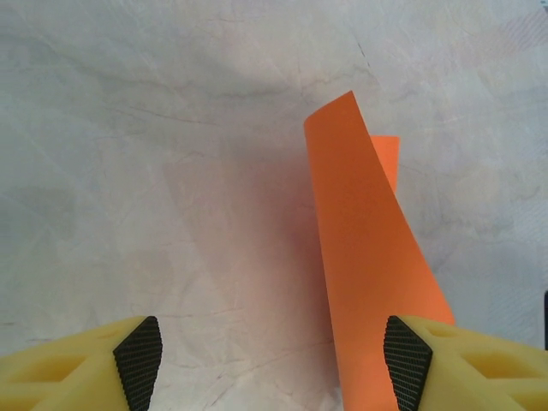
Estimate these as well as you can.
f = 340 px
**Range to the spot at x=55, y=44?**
approx. 12.7cm

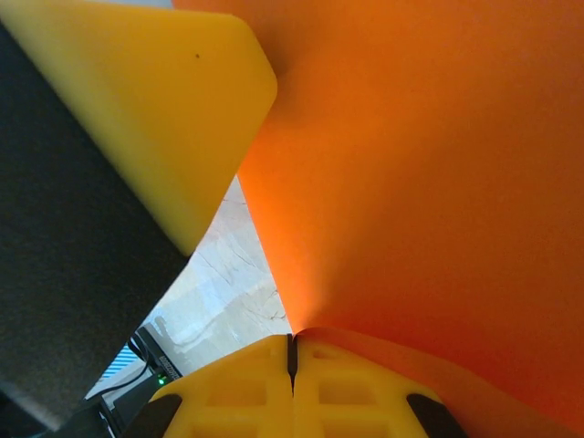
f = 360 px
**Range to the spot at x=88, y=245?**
approx. 4.4cm

